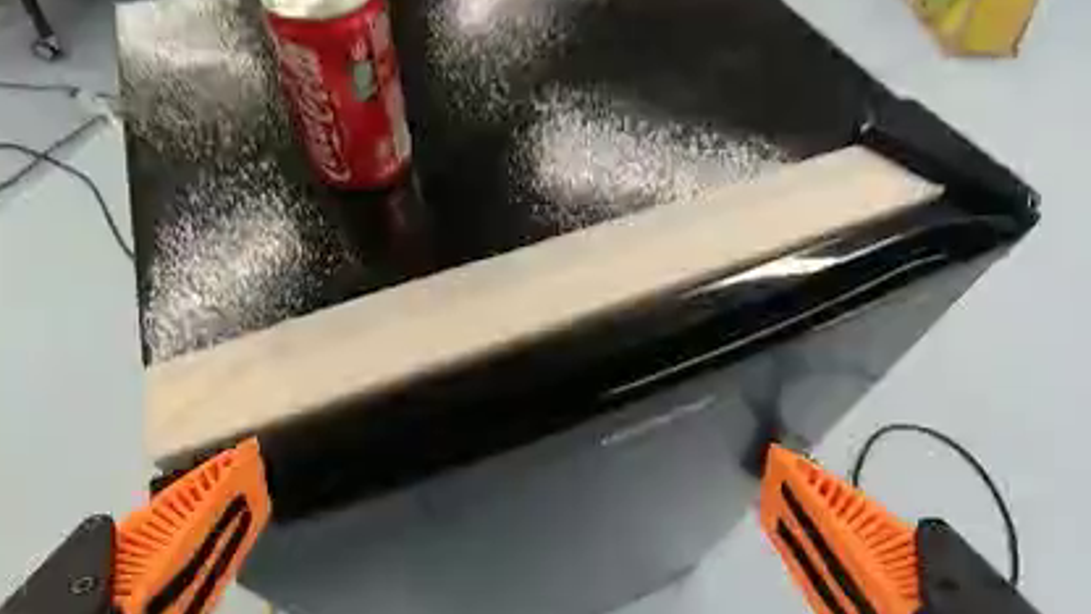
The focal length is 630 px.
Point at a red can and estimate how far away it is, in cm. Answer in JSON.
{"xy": [326, 11], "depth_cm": 28.0}
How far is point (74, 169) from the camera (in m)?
1.52
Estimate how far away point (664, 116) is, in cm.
40.1
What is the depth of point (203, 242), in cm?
34.9
